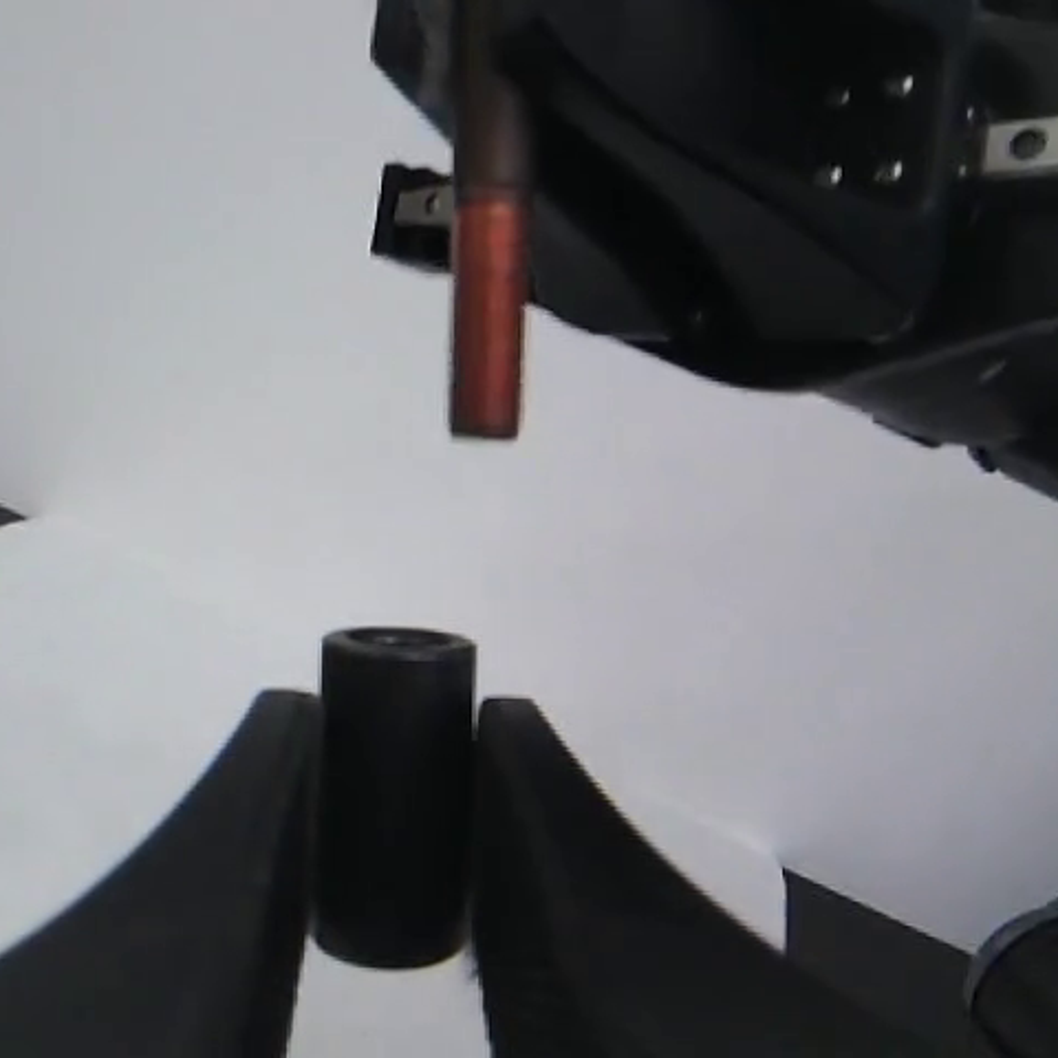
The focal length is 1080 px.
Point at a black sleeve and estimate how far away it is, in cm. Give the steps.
Position in the image: (391, 805)
Opposite edges: (390, 969), (399, 629)
Apparent span = √((399 − 390)² + (969 − 629)²) = 340 px
Actual span ≈ 3.4 cm
Distance from the camera = focal length × actual span / apparent span = 1080 × 3.4 / 340 = 10.8 cm
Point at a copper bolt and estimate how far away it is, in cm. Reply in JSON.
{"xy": [486, 267], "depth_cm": 11.8}
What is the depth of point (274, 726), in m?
0.104
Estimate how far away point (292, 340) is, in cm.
74.7
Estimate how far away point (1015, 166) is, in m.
0.146
